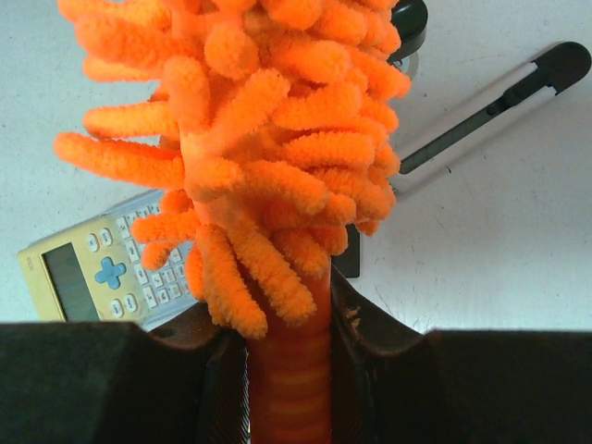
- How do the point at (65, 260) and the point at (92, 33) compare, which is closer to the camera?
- the point at (92, 33)
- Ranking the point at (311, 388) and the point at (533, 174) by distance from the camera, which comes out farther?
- the point at (533, 174)
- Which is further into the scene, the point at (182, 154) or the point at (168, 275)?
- the point at (168, 275)
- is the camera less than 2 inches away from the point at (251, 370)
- nope
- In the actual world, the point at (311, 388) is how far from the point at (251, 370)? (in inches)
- 0.6 inches
